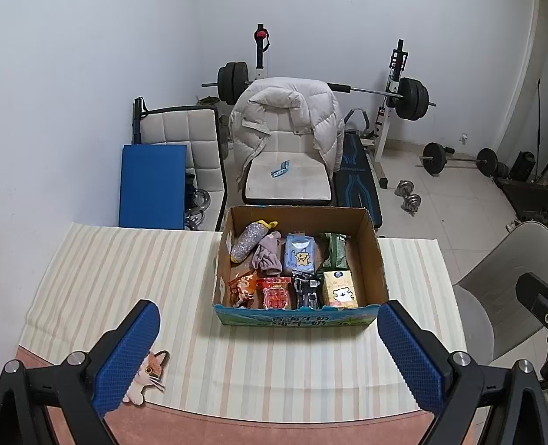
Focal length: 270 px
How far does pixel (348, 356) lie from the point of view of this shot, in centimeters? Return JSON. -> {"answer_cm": 47.7}
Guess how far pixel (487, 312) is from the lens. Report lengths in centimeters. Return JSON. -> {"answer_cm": 77.0}
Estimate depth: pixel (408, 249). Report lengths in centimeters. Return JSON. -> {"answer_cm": 65.7}
